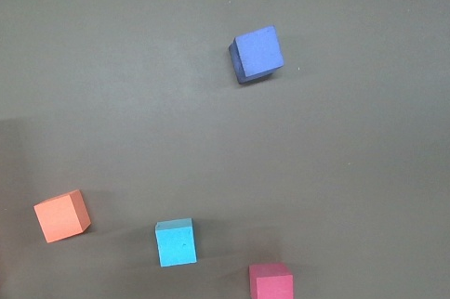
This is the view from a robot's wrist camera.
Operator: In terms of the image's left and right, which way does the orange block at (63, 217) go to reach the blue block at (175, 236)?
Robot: right
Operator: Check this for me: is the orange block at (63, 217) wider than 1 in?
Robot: Yep.
